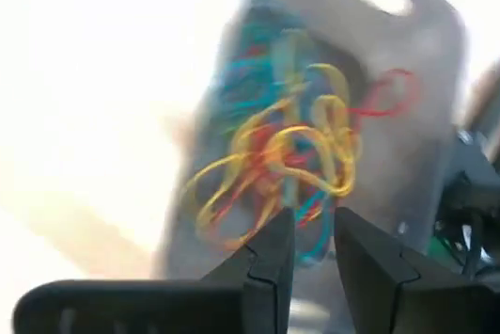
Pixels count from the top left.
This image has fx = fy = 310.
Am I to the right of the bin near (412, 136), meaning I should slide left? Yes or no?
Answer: no
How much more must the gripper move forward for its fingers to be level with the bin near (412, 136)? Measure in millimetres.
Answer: 180mm
